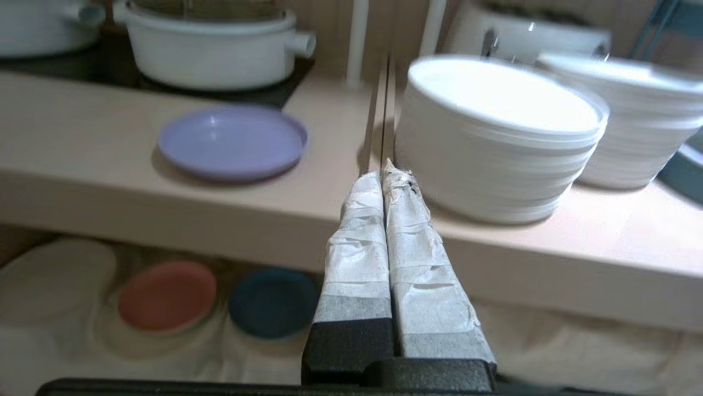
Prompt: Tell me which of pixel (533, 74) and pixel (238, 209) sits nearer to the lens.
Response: Pixel (238, 209)

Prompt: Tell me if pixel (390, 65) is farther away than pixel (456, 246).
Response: Yep

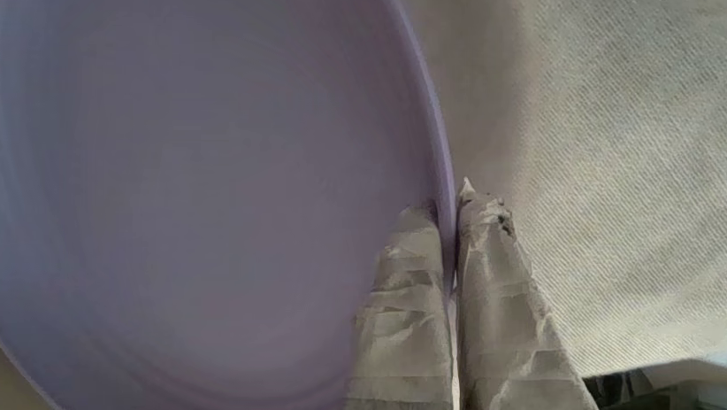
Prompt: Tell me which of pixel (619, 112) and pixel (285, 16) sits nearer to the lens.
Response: Pixel (619, 112)

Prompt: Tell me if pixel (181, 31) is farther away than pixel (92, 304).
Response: Nope

